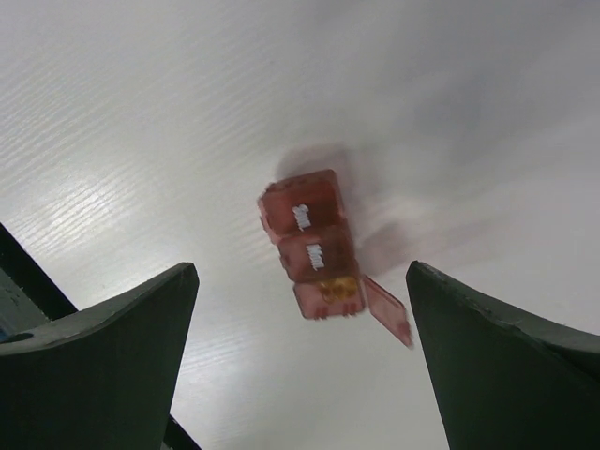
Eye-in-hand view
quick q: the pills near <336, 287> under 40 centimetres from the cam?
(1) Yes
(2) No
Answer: (1) Yes
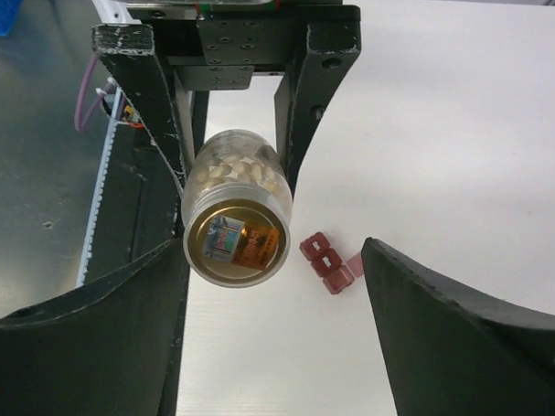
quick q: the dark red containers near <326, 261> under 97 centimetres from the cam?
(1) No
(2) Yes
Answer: (2) Yes
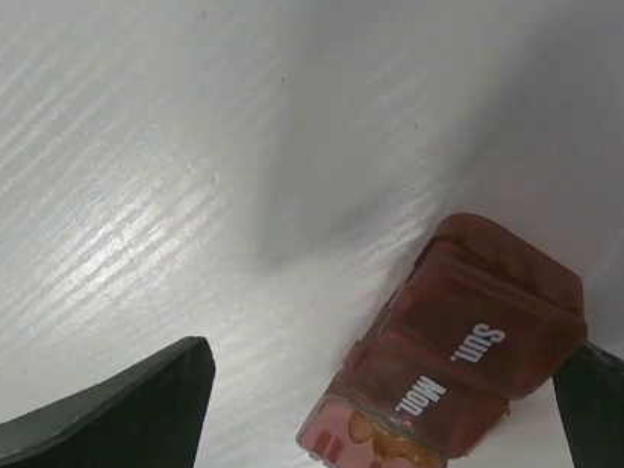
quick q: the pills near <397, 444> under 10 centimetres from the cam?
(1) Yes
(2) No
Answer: (2) No
